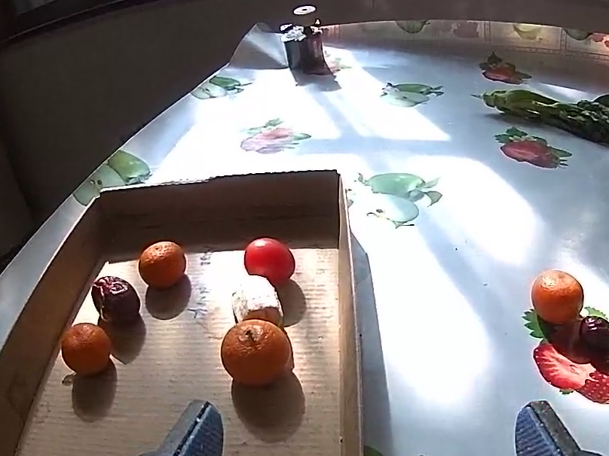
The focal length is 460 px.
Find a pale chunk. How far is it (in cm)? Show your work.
Pixel: (258, 302)
Edges: (231, 300), (279, 300)
Apparent span = 279 - 231 = 48 px
Physical span ≈ 2.7 cm
Depth = focal length · physical span / apparent span = 460 · 2.7 / 48 = 25.9 cm
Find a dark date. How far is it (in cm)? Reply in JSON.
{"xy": [117, 298], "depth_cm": 25.4}
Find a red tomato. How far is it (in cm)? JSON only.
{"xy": [270, 257], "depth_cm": 27.6}
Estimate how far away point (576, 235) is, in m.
0.329
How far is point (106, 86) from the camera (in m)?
1.372
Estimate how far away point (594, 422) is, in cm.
21.5
